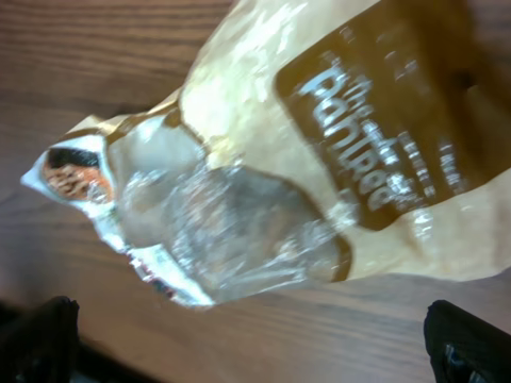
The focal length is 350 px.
**Do you know how far the fingertips are from the brown snack bag at x=348, y=181?
a) 6 cm
b) 11 cm
c) 3 cm
d) 22 cm**
a)

